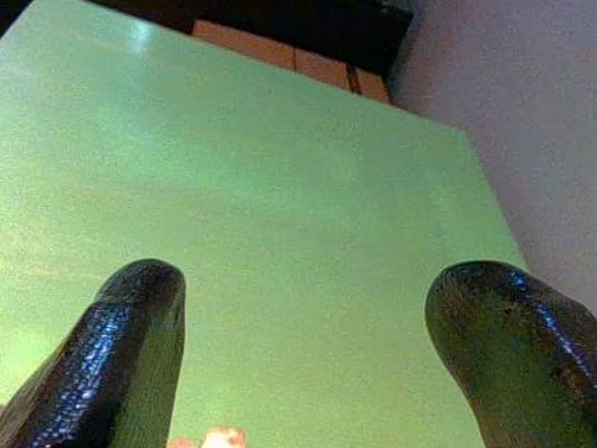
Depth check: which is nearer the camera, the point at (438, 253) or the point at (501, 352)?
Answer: point at (501, 352)
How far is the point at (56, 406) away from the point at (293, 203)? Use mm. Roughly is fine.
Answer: 335
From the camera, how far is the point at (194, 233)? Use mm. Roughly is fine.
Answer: 331
